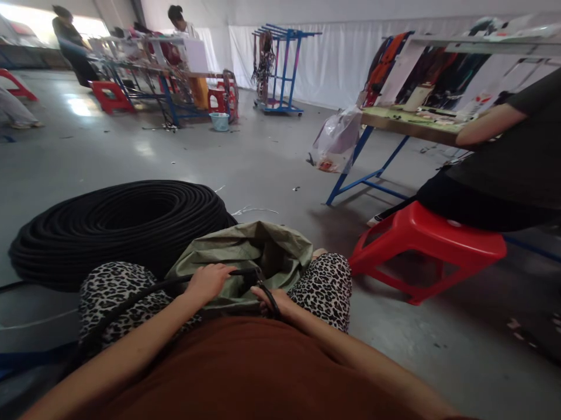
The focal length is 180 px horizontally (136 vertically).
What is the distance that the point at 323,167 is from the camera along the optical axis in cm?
112.0

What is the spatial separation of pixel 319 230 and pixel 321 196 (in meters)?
0.454

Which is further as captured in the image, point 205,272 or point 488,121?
point 488,121

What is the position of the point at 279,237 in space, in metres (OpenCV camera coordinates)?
(-0.005, 0.153, 0.783)

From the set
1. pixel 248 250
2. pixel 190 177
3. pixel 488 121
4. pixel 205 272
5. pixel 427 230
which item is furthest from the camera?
pixel 190 177

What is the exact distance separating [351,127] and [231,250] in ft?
3.079

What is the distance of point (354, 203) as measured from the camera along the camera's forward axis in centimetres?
148.3

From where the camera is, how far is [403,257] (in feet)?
4.137

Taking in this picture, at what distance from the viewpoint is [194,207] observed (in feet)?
2.758

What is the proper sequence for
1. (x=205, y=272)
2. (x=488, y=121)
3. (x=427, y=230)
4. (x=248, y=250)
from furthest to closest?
(x=248, y=250) > (x=427, y=230) > (x=488, y=121) > (x=205, y=272)

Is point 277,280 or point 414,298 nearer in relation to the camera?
point 277,280

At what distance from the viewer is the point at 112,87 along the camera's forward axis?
2.893 meters

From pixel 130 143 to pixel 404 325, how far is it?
9.634 feet

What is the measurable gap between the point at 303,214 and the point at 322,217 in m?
0.141

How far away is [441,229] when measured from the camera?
669mm

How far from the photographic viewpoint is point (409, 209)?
76.4cm

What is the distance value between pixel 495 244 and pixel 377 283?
1.712ft

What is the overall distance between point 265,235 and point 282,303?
1.583 ft

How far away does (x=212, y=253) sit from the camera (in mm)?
685

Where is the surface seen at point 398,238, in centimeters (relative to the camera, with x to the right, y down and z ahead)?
(45.5, 14.9, 72.1)

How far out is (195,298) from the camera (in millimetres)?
355

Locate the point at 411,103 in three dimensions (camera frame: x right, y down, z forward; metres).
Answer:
(0.710, -0.770, 0.999)
